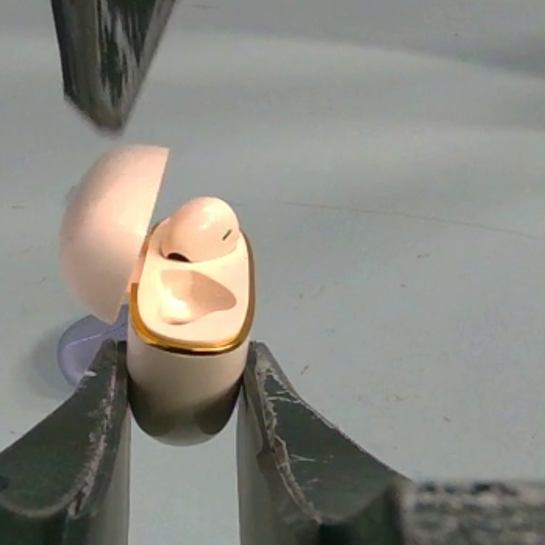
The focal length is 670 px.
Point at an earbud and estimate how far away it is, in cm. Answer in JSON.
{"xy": [203, 233], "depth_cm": 11.4}
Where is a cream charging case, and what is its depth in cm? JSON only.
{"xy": [189, 297], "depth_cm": 11.5}
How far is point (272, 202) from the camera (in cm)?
46.5
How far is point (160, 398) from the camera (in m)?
0.108
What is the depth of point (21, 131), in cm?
52.3
